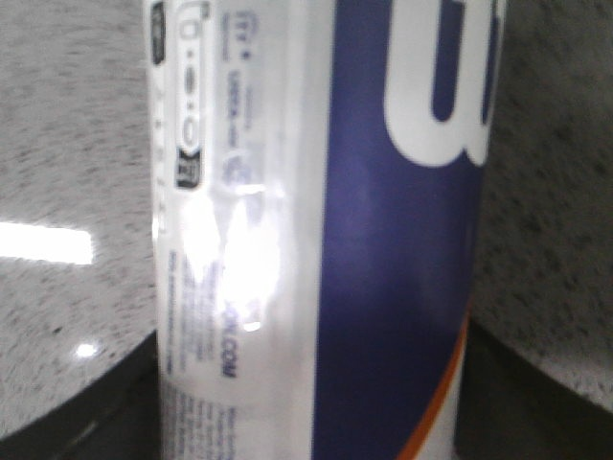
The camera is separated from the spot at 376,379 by 0.08 meters.
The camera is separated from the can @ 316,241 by 0.08 meters.
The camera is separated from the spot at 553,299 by 0.15 meters.
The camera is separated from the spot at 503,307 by 0.15 meters.
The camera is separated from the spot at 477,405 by 0.09 meters.
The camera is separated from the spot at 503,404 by 0.08 meters.
